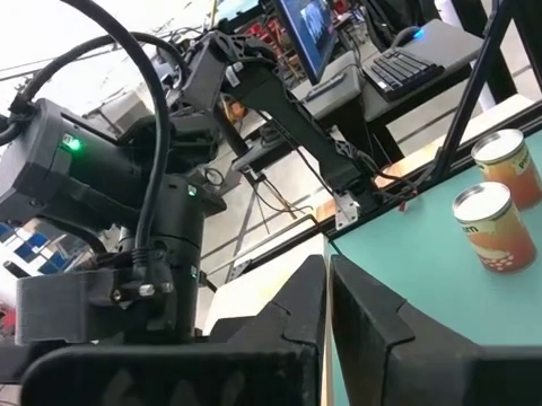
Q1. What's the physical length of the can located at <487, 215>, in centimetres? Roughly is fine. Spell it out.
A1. Eleven centimetres

